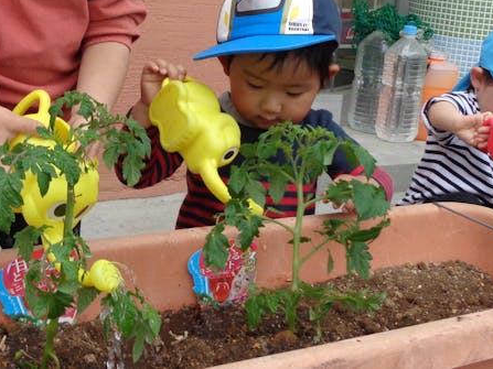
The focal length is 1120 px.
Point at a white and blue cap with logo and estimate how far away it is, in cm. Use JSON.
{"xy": [274, 15], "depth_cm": 151.6}
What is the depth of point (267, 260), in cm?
142.7
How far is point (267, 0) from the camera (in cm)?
152.7
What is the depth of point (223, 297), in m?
1.381
